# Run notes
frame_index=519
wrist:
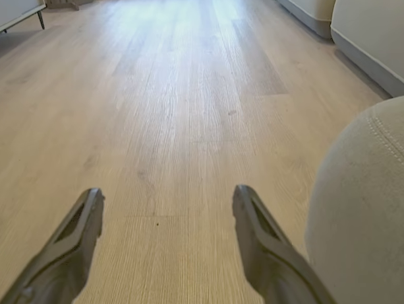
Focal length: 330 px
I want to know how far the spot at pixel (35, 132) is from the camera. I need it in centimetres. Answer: 109.6
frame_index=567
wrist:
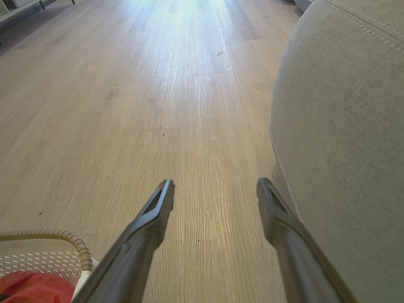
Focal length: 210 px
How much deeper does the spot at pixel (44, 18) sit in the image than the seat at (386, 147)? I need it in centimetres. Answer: 170.0
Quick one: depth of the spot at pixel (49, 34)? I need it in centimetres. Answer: 148.4
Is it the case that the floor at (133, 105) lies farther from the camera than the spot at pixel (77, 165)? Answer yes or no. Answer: Yes
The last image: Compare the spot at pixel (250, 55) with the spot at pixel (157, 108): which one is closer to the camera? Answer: spot at pixel (157, 108)
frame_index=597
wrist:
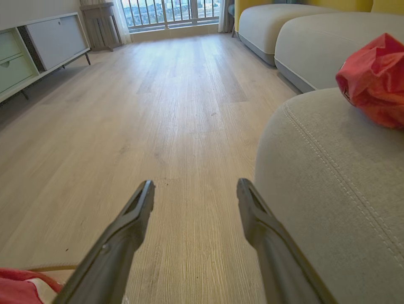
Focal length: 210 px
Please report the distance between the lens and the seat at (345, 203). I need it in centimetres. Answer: 22.9
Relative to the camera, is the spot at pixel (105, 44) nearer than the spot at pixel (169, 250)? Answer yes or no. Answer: No
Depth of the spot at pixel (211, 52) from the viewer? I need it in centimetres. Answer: 231.3
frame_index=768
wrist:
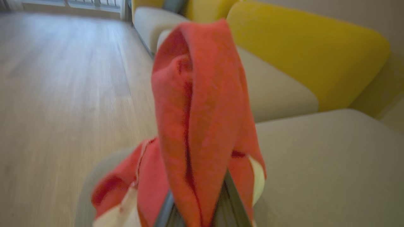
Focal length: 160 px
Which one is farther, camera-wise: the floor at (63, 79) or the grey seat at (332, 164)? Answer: floor
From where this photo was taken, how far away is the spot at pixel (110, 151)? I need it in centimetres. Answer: 69.3
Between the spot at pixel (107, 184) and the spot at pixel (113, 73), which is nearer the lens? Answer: spot at pixel (107, 184)
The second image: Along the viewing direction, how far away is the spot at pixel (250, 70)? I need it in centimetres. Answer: 82.0
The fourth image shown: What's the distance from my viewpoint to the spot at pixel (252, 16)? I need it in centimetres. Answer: 121.8
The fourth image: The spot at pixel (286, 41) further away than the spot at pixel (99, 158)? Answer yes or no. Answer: Yes
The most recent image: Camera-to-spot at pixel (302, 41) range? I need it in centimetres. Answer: 92.7
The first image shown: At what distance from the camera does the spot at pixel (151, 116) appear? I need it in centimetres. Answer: 115.4
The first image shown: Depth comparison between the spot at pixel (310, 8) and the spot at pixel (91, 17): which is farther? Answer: spot at pixel (91, 17)
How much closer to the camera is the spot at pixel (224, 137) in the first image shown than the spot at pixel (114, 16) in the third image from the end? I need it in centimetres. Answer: 57.4
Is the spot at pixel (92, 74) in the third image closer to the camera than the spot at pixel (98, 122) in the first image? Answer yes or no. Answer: No
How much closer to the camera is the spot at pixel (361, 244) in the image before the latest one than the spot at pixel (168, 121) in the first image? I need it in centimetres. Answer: 91.9
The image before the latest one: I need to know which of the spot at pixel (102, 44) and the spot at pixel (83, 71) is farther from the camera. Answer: spot at pixel (102, 44)
